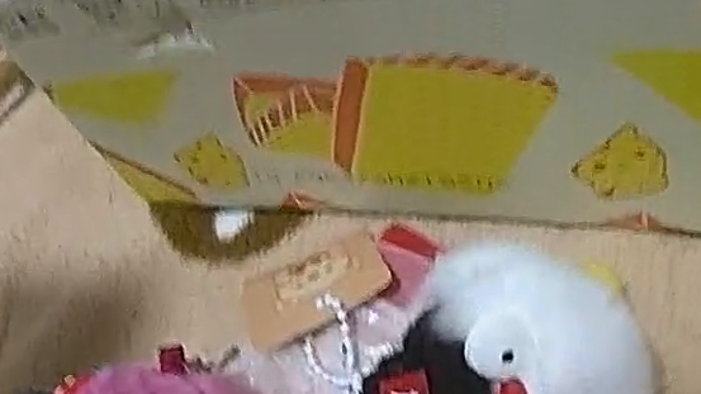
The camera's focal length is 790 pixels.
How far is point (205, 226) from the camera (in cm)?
26.6
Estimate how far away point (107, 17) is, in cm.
18.1
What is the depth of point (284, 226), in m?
0.254
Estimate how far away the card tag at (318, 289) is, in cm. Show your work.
Physical size ≈ 4.0 cm
Opposite edges: (246, 320), (384, 261)
Size in pixels = √((384 − 246)² + (320 − 261)²) = 150 px
Depth = focal length × physical size ÷ size in pixels = 790 × 4.0 ÷ 150 = 21.1 cm
